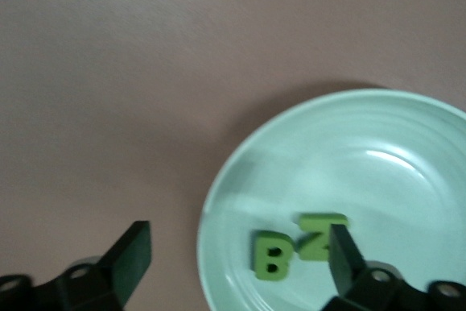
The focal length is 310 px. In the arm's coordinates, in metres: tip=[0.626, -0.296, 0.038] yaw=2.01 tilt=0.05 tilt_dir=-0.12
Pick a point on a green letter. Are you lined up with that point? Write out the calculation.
Green letter: at (272, 246)
Going straight down, the gripper lands at: (245, 212)
Gap right in the picture ≈ 0.016 m
Gap up in the picture ≈ -0.022 m
Picture right, in the arm's axes = (cos(yaw), sin(yaw)) = (cos(2.01), sin(2.01)) = (-0.425, 0.905)
Picture up, in the arm's axes = (-sin(yaw), cos(yaw)) = (-0.905, -0.425)
Move = gap right × picture right + gap up × picture up = 0.016 × (-0.425, 0.905) + (-0.022) × (-0.905, -0.425) = (0.013, 0.024) m
Target = tip + move = (0.626, -0.296) + (0.013, 0.024) = (0.639, -0.272) m
Distance to move = √(0.013² + 0.024²) = 0.027 m
Lined up (within 0.02 m)? 0.027 ≥ 0.02, so no
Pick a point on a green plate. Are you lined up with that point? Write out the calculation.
Green plate: at (419, 176)
Going straight down, the gripper lands at: (245, 212)
Gap right in the picture ≈ 0.108 m
Gap up in the picture ≈ 0.023 m
Picture right, in the arm's axes = (cos(yaw), sin(yaw)) = (cos(2.01), sin(2.01)) = (-0.425, 0.905)
Picture up, in the arm's axes = (-sin(yaw), cos(yaw)) = (-0.905, -0.425)
Move = gap right × picture right + gap up × picture up = 0.108 × (-0.425, 0.905) + 0.023 × (-0.905, -0.425) = (-0.067, 0.088) m
Target = tip + move = (0.626, -0.296) + (-0.067, 0.088) = (0.559, -0.208) m
Distance to move = √((-0.067)² + 0.088²) = 0.111 m
Lined up (within 0.02 m)? 0.111 ≥ 0.02, so no
